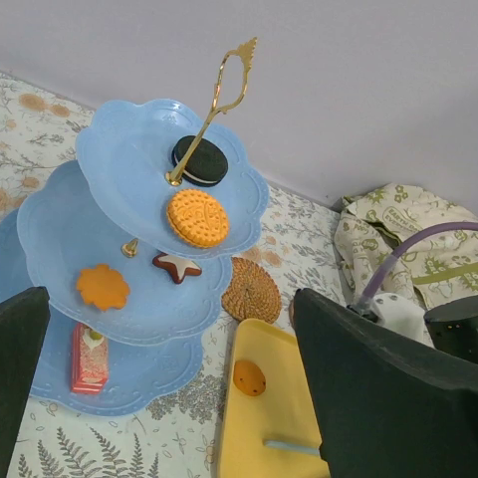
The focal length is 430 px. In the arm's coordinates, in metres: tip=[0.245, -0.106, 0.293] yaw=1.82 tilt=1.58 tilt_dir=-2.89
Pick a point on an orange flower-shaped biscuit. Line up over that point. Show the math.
Orange flower-shaped biscuit: at (101, 286)
Where the gripper would land: (31, 473)
Gap right in the picture ~ 0.011 m
Gap up in the picture ~ 0.118 m
Picture right, in the arm's axes = (cos(yaw), sin(yaw)) = (cos(1.82), sin(1.82)) = (-0.247, 0.969)
Picture up, in the arm's axes = (-sin(yaw), cos(yaw)) = (-0.969, -0.247)
Move = gap right * picture right + gap up * picture up = 0.011 * (-0.247, 0.969) + 0.118 * (-0.969, -0.247) = (-0.117, -0.018) m
New position = tip + move = (0.245, -0.106) + (-0.117, -0.018) = (0.128, -0.124) m
Distance to move = sqrt((-0.117)**2 + (-0.018)**2) = 0.118 m
Lined up to begin with (within 0.02 m)? 0.118 >= 0.02, so no
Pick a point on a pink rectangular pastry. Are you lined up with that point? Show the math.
Pink rectangular pastry: at (90, 360)
Where the gripper would land: (31, 473)
Gap right in the picture ~ 0.026 m
Gap up in the picture ~ 0.087 m
Picture right, in the arm's axes = (cos(yaw), sin(yaw)) = (cos(1.82), sin(1.82)) = (-0.247, 0.969)
Picture up, in the arm's axes = (-sin(yaw), cos(yaw)) = (-0.969, -0.247)
Move = gap right * picture right + gap up * picture up = 0.026 * (-0.247, 0.969) + 0.087 * (-0.969, -0.247) = (-0.091, 0.004) m
New position = tip + move = (0.245, -0.106) + (-0.091, 0.004) = (0.154, -0.102) m
Distance to move = sqrt((-0.091)**2 + 0.004**2) = 0.091 m
Lined up (within 0.02 m)? 0.091 >= 0.02, so no
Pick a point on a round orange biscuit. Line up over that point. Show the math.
Round orange biscuit: at (198, 219)
Where the gripper would land: (31, 473)
Gap right in the picture ~ 0.054 m
Gap up in the picture ~ 0.127 m
Picture right, in the arm's axes = (cos(yaw), sin(yaw)) = (cos(1.82), sin(1.82)) = (-0.247, 0.969)
Picture up, in the arm's axes = (-sin(yaw), cos(yaw)) = (-0.969, -0.247)
Move = gap right * picture right + gap up * picture up = 0.054 * (-0.247, 0.969) + 0.127 * (-0.969, -0.247) = (-0.136, 0.021) m
New position = tip + move = (0.245, -0.106) + (-0.136, 0.021) = (0.109, -0.085) m
Distance to move = sqrt((-0.136)**2 + 0.021**2) = 0.138 m
Lined up to begin with (within 0.02 m)? 0.138 >= 0.02, so no
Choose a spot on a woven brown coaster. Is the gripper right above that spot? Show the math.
Woven brown coaster: at (251, 296)
Where the gripper would land: (31, 473)
Gap right in the picture ~ 0.240 m
Gap up in the picture ~ 0.237 m
Picture right, in the arm's axes = (cos(yaw), sin(yaw)) = (cos(1.82), sin(1.82)) = (-0.247, 0.969)
Picture up, in the arm's axes = (-sin(yaw), cos(yaw)) = (-0.969, -0.247)
Move = gap right * picture right + gap up * picture up = 0.240 * (-0.247, 0.969) + 0.237 * (-0.969, -0.247) = (-0.289, 0.174) m
New position = tip + move = (0.245, -0.106) + (-0.289, 0.174) = (-0.044, 0.068) m
Distance to move = sqrt((-0.289)**2 + 0.174**2) = 0.337 m
Lined up (within 0.02 m)? 0.337 >= 0.02, so no
